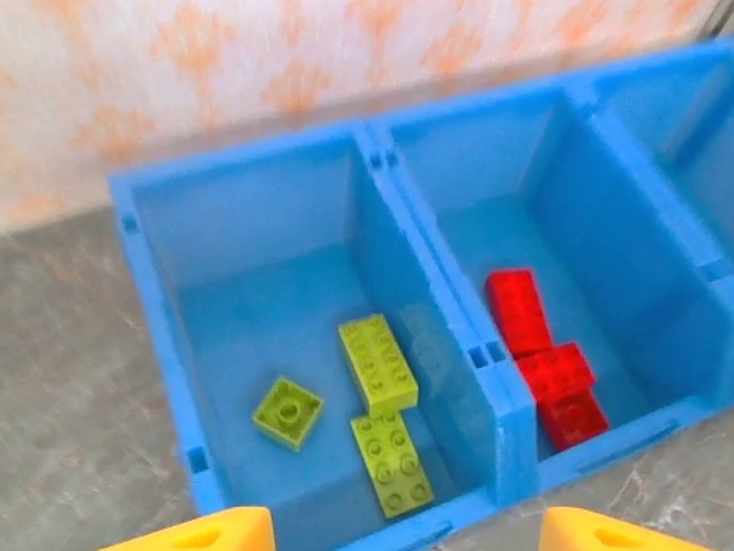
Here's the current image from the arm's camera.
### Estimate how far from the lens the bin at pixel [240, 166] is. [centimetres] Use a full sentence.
Along the camera's viewing axis, the bin at pixel [240, 166] is 36.7 centimeters out.

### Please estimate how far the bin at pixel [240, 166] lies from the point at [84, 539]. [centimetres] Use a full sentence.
The straight-line distance between the bin at pixel [240, 166] and the point at [84, 539] is 23.2 centimeters.

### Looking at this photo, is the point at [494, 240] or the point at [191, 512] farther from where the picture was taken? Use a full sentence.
Of the point at [494, 240] and the point at [191, 512], the one farther from the camera is the point at [494, 240].

